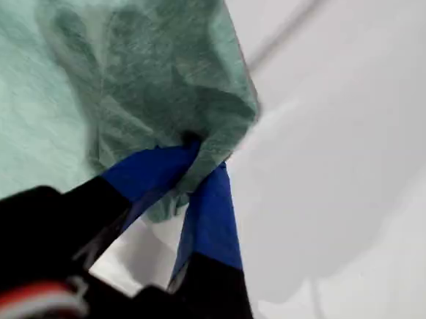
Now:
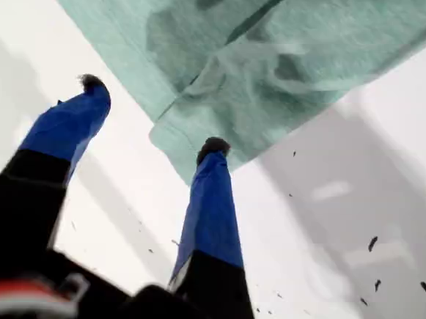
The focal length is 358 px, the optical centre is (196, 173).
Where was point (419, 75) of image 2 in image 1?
out of view
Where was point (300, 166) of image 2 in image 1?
out of view
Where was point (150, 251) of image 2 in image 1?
out of view
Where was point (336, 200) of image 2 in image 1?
out of view
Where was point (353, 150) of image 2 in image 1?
out of view
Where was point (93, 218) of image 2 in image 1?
out of view
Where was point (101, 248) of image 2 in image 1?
out of view
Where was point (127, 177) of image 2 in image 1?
out of view
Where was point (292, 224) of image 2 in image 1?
out of view
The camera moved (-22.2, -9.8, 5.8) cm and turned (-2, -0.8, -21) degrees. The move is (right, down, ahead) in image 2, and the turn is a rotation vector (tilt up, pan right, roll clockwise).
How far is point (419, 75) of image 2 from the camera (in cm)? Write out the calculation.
In image 1: out of view, so can't triangulate
Estimated depth ≈ 14.8 cm
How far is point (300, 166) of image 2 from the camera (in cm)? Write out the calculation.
In image 1: out of view, so can't triangulate
Estimated depth ≈ 19.3 cm
